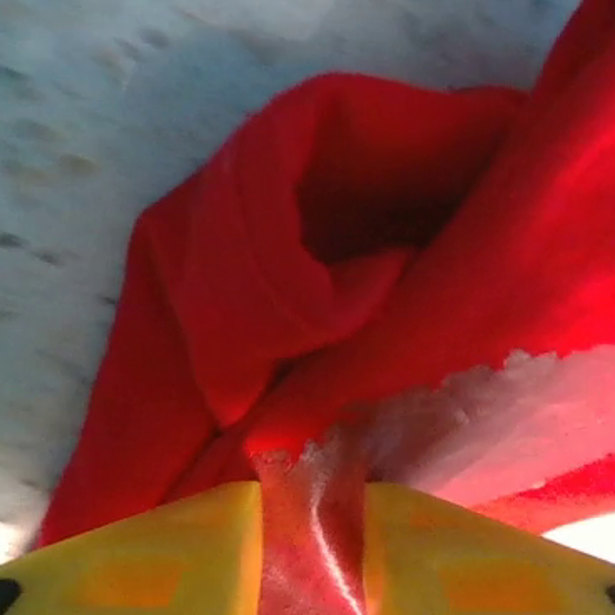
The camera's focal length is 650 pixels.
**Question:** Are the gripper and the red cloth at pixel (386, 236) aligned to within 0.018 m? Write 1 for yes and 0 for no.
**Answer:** 0

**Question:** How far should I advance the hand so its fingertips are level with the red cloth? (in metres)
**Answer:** 0.010 m

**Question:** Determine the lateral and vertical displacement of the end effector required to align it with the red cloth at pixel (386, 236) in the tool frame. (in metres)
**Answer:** right: 0.009 m; up: 0.039 m

